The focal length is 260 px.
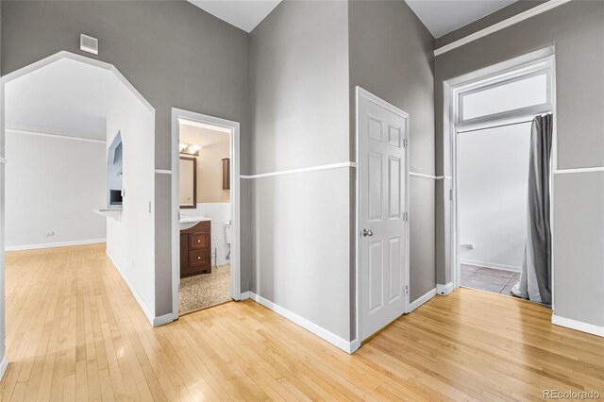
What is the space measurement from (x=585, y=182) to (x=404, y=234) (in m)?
1.69

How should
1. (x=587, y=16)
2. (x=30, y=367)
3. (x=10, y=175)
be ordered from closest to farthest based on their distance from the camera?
(x=30, y=367)
(x=587, y=16)
(x=10, y=175)

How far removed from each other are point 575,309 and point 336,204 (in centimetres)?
255

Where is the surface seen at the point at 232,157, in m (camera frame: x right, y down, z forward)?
(-0.85, -0.54, 3.22)

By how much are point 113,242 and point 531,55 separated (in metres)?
7.13

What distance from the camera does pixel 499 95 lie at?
349 cm

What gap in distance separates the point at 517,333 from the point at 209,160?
5.02m

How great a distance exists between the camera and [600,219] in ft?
7.90

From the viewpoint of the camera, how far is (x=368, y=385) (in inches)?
69.9

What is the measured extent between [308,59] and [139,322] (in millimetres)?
3132

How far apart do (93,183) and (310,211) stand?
788cm

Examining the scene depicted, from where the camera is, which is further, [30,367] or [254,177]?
[254,177]

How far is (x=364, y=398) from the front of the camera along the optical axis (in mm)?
1658

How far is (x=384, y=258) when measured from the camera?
8.45 ft

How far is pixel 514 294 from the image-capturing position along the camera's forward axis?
336 centimetres

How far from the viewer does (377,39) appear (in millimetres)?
2518

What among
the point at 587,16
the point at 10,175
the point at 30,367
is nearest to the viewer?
the point at 30,367

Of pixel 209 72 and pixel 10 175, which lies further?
pixel 10 175

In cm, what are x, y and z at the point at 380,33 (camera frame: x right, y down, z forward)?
(77, -163, 256)

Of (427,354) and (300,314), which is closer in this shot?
(427,354)

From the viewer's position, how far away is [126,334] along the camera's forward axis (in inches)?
96.7

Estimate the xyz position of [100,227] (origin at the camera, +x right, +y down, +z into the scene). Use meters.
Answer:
(-5.88, 0.79, 7.68)

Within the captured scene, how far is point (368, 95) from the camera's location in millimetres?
2348
